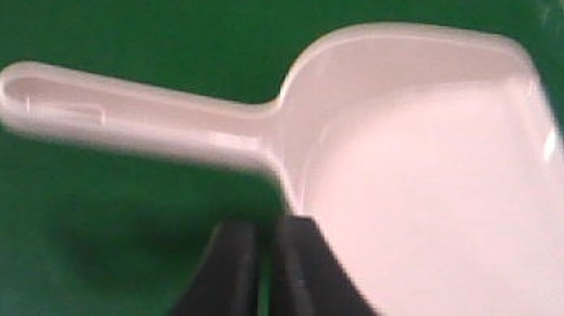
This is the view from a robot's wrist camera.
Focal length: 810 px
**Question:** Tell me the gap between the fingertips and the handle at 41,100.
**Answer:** Looks like 24.7 centimeters.

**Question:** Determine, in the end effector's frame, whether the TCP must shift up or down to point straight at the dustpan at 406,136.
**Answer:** Shift down.

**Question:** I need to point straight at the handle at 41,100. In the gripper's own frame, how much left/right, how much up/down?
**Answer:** It's 9.1 centimeters left and 6.7 centimeters down in the gripper's frame.

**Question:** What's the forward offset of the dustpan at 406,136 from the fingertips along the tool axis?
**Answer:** 30.2 centimeters more.

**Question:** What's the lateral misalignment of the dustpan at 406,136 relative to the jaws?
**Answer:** Roughly 8.5 centimeters right for the dustpan at 406,136.

